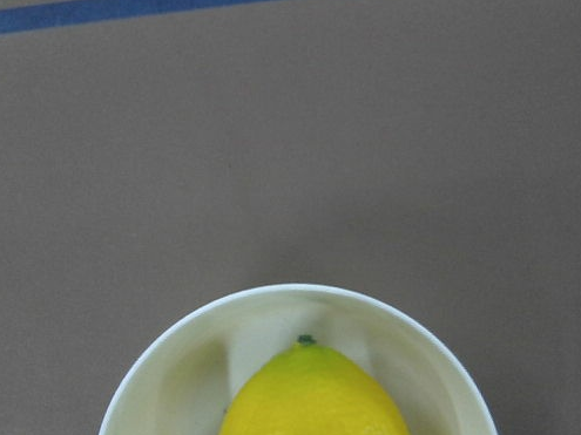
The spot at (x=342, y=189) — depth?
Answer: approx. 0.205 m
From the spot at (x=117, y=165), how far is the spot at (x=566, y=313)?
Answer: approx. 0.176 m
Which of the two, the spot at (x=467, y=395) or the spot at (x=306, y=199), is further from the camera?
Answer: the spot at (x=306, y=199)
